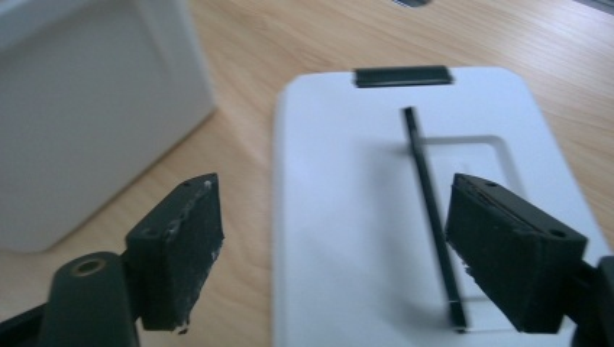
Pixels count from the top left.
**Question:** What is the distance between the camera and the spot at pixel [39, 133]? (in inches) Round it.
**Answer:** Looks like 6 inches.

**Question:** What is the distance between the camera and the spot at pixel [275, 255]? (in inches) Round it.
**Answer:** Looks like 8 inches.

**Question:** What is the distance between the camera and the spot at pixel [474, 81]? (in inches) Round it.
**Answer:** Looks like 10 inches.

